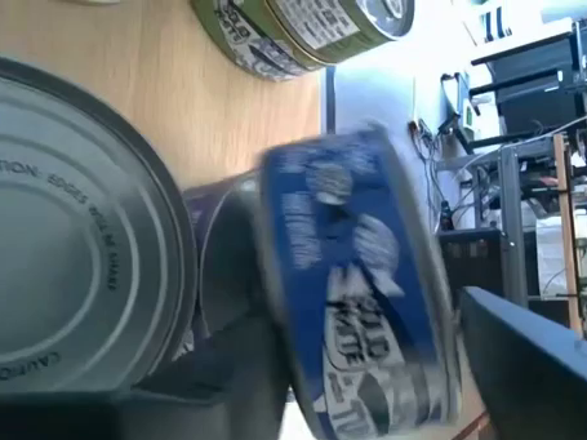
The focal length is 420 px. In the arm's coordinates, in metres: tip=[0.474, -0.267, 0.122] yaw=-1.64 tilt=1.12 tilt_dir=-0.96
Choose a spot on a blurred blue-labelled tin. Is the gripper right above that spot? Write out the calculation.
Blurred blue-labelled tin: at (356, 284)
Where the gripper would land: (254, 310)
Gap right in the picture ≈ -0.024 m (as if seen from straight overhead; perspective puts the point's pixel right of the landing spot)
Gap up in the picture ≈ 0.002 m
Picture right, in the arm's axes = (cos(yaw), sin(yaw)) = (cos(-1.64), sin(-1.64)) = (-0.069, -0.998)
Picture up, in the arm's axes = (-sin(yaw), cos(yaw)) = (0.998, -0.069)
Move = gap right × picture right + gap up × picture up = -0.024 × (-0.069, -0.998) + 0.002 × (0.998, -0.069) = (0.004, 0.024) m
Goal = tip + move = (0.474, -0.267) + (0.004, 0.024) = (0.478, -0.243) m
Distance to move = √(0.004² + 0.024²) = 0.024 m
Lined up (within 0.02 m)? 0.024 ≥ 0.02, so no
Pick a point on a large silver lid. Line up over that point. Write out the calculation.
Large silver lid: at (41, 260)
Where the gripper would land: (254, 310)
Gap right in the picture ≈ -0.061 m
Gap up in the picture ≈ 0.007 m
Picture right, in the arm's axes = (cos(yaw), sin(yaw)) = (cos(-1.64), sin(-1.64)) = (-0.069, -0.998)
Picture up, in the arm's axes = (-sin(yaw), cos(yaw)) = (0.998, -0.069)
Move = gap right × picture right + gap up × picture up = -0.061 × (-0.069, -0.998) + 0.007 × (0.998, -0.069) = (0.011, 0.060) m
Goal = tip + move = (0.474, -0.267) + (0.011, 0.060) = (0.485, -0.207) m
Distance to move = √(0.011² + 0.060²) = 0.061 m
Lined up to begin with (within 0.02 m)? 0.061 ≥ 0.02, so no
